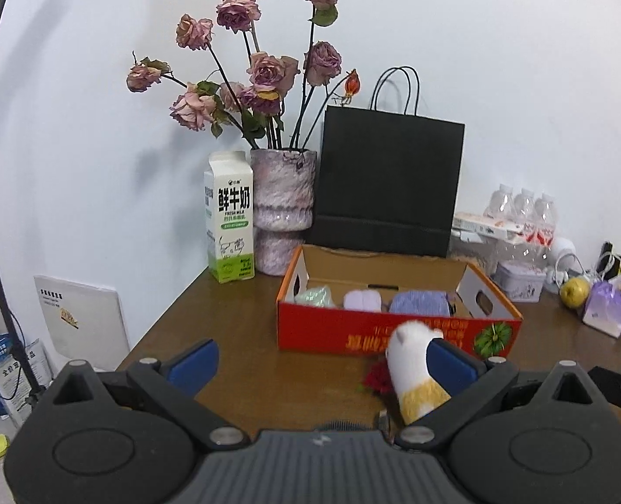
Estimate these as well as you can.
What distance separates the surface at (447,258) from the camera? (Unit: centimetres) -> 58 centimetres
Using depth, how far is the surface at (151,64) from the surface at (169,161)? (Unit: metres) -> 0.27 metres
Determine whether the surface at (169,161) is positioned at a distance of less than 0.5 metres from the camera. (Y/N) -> N
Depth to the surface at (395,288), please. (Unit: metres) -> 0.60 metres
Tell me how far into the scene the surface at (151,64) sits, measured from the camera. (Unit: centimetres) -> 46 centimetres
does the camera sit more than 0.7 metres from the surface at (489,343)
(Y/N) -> N
